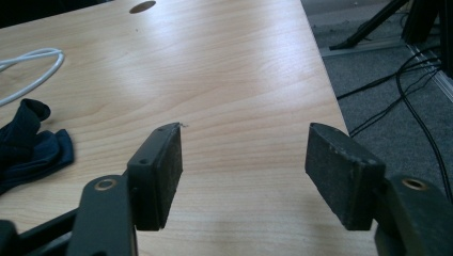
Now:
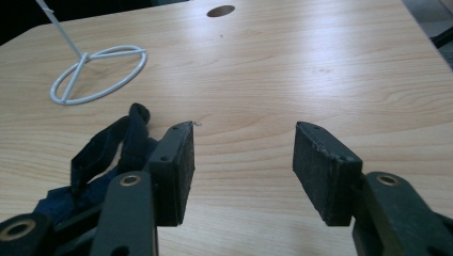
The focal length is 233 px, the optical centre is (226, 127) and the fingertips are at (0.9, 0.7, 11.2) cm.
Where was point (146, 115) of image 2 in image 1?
[44, 111]
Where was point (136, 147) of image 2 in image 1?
[21, 139]
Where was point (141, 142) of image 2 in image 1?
[30, 135]
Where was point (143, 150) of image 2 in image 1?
[32, 143]
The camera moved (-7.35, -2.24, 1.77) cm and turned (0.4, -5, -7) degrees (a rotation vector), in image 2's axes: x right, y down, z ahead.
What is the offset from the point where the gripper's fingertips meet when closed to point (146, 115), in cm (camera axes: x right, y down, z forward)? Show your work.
Match in image 1: (44, 111)
Lens distortion: small
With the camera's turn undone = (44, 111) rotated by (-0.4, 5, 7) degrees = (78, 94)
Shift in x = 78 - 146 = -68 px
Pixels from centre = 78 - 226 = -148 px
Depth = (focal length * move right - pixels from centre * move ahead) / shift = (233 * (-7.35) - (-148) * 1.77) / (-68) = (-1712.55 - (-261.96)) / (-68) = -1450.59 / (-68) = 21.3 cm
Right of the camera = (x - centre x) * depth / focal length = (146 - 226) * 21.3 / 233 = -7.3 cm
Down from the camera = (y - centre y) * depth / focal length = (115 - 127) * 21.3 / 233 = -1.1 cm
Offset = (right, down, depth) - fingertips = (-7.3, -1.1, 21.3) - (0.9, 0.7, 11.2) = (-8.2, -1.8, 10.1) cm
Would the fingertips close on that exact spot? no
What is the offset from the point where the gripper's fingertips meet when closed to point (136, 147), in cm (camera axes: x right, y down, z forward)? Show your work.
Match in image 1: (21, 139)
Lens distortion: small
With the camera's turn undone = (21, 139) rotated by (-0.4, 5, 7) degrees = (55, 118)
Shift in x = 55 - 136 = -81 px
Pixels from centre = 55 - 226 = -171 px
Depth = (focal length * move right - pixels from centre * move ahead) / shift = (233 * (-7.35) - (-171) * 1.77) / (-81) = (-1712.55 - (-302.67)) / (-81) = -1409.88 / (-81) = 17.4 cm
Right of the camera = (x - centre x) * depth / focal length = (136 - 226) * 17.4 / 233 = -6.7 cm
Down from the camera = (y - centre y) * depth / focal length = (147 - 127) * 17.4 / 233 = 1.5 cm
Offset = (right, down, depth) - fingertips = (-6.7, 1.5, 17.4) - (0.9, 0.7, 11.2) = (-7.6, 0.8, 6.2) cm
Would the fingertips close on that exact spot? no
